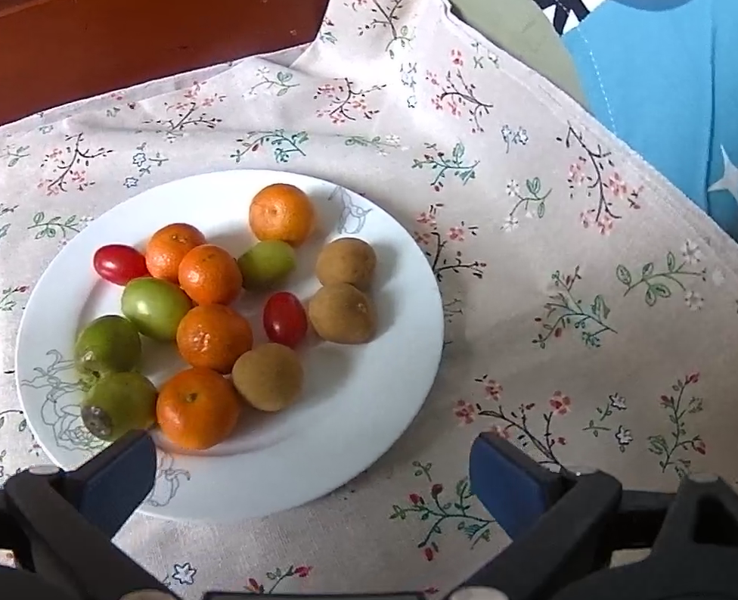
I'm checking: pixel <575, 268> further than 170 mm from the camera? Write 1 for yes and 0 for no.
1
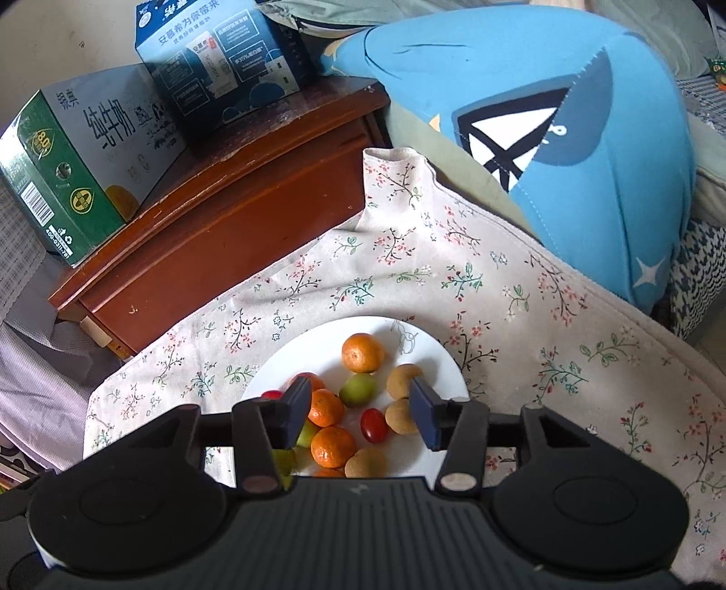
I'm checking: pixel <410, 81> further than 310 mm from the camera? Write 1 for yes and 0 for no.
0
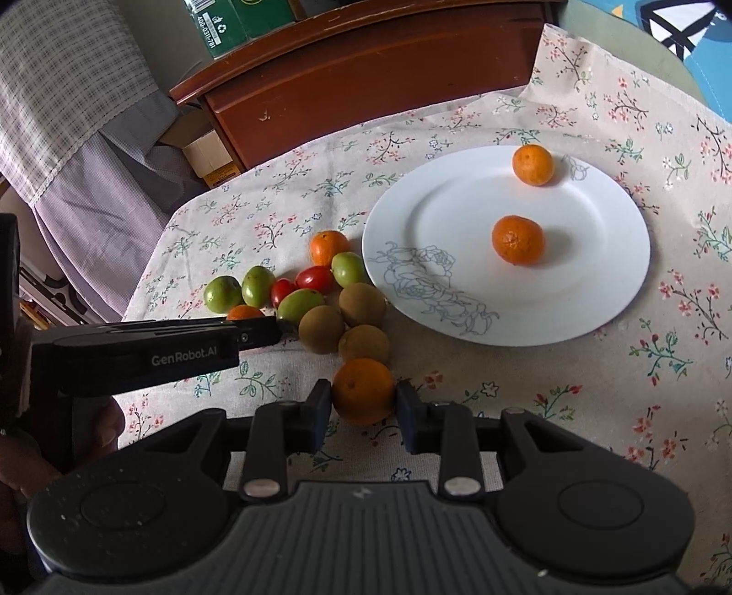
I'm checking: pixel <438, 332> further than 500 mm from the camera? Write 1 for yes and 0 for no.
0
